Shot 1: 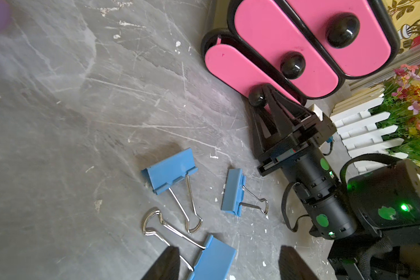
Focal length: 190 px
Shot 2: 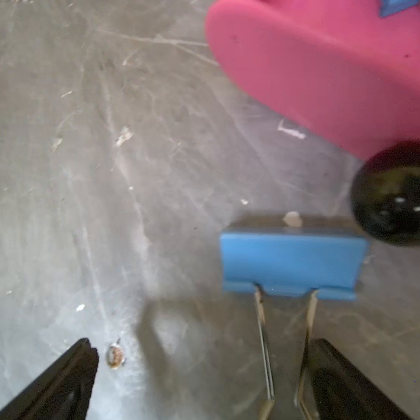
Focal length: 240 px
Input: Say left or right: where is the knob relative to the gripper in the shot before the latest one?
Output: right
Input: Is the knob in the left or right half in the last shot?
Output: right
